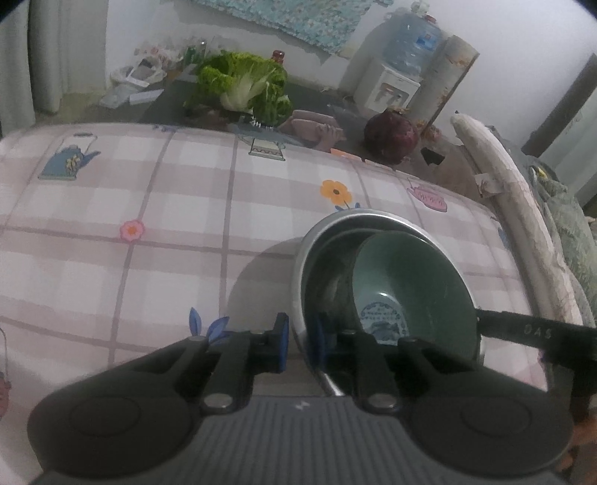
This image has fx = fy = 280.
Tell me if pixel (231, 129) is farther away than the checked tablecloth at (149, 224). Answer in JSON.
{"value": true}
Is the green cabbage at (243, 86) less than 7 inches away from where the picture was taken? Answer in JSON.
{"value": false}
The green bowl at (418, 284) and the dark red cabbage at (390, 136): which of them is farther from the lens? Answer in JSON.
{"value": "dark red cabbage"}
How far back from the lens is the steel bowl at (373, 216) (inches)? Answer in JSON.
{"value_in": 8.1}
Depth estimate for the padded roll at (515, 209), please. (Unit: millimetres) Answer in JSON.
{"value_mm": 417}
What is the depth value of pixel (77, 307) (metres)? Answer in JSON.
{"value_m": 0.142}
